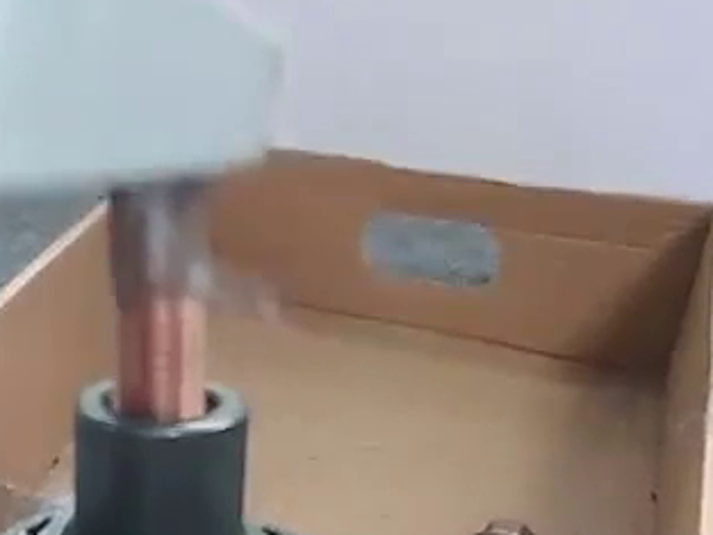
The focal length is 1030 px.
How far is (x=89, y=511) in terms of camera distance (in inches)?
4.36

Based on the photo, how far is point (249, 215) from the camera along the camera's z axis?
0.382 m

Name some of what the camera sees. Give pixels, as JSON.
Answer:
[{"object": "box", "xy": [673, 374]}]

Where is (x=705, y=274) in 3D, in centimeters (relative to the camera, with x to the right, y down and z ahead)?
(10.0, 0.2, 31.5)

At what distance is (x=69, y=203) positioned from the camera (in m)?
0.464

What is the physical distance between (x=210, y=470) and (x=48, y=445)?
21.1 centimetres

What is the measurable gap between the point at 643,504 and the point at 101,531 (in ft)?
0.749

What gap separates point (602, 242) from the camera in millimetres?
348

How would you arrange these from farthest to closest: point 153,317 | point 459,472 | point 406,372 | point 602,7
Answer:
point 602,7 > point 406,372 > point 459,472 > point 153,317

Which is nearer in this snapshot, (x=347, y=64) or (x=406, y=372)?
(x=406, y=372)

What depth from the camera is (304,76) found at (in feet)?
1.554

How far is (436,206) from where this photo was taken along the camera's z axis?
0.361 meters

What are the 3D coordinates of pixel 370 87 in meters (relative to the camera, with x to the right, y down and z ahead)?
(0.006, -0.079, 0.465)

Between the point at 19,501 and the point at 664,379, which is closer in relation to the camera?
the point at 19,501

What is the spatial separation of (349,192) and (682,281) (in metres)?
0.113

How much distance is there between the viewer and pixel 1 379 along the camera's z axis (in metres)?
0.271

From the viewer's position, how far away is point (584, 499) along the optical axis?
307 millimetres

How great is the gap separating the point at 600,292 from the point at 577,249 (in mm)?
17
